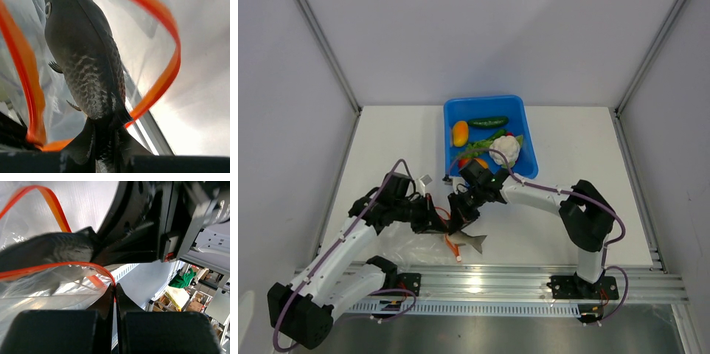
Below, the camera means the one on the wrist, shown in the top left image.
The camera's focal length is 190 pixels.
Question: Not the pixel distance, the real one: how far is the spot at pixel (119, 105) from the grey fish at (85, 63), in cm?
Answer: 3.5 centimeters.

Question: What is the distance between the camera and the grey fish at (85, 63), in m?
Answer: 0.124 meters.

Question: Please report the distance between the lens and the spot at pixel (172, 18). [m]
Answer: 0.199 meters.

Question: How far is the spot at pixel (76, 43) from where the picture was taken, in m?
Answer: 0.123 meters.

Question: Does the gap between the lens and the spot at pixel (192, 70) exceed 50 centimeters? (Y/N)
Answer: N.

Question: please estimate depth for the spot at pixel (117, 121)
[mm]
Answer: 122 millimeters.

